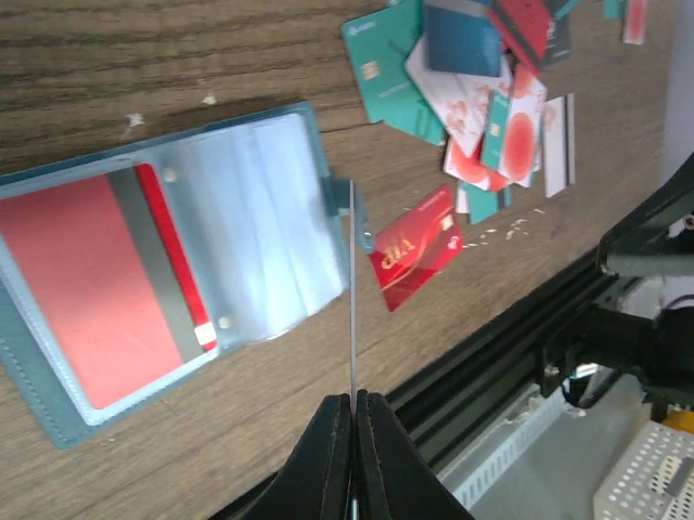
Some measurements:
Question: Who's closer to the camera, point (401, 209) or point (566, 310)?
Answer: point (401, 209)

Question: Is point (77, 289) nearer than 40 cm to the camera or not?
Answer: yes

Question: How far would I have to move to get from point (458, 82) to point (22, 221) in a straight line? Use cm.
Answer: roughly 25.5 cm

Question: i need the depth for point (458, 82)
Use cm.
Answer: roughly 28.3 cm

